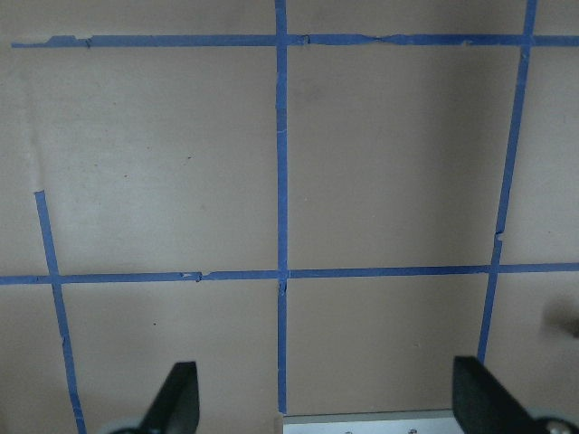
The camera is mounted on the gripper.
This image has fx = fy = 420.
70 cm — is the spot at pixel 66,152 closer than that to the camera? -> yes
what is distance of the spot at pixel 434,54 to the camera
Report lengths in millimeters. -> 402 mm
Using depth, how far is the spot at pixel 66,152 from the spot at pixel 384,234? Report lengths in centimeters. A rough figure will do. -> 33 cm
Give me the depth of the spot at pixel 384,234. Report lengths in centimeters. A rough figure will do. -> 45 cm
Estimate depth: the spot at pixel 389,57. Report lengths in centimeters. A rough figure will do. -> 40 cm
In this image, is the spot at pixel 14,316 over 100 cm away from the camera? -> no
